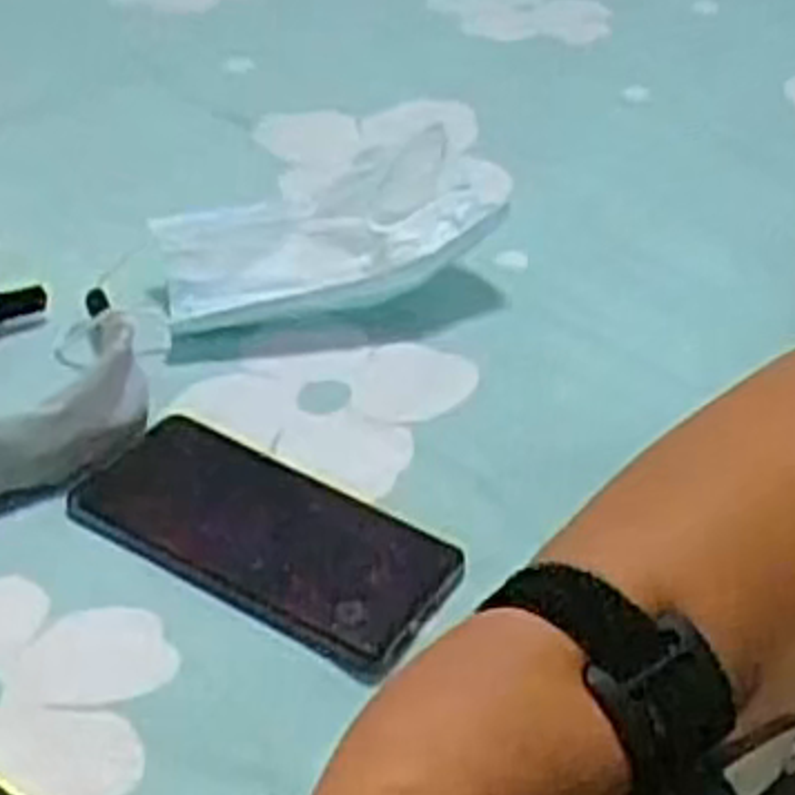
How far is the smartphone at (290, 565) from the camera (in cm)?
56.9
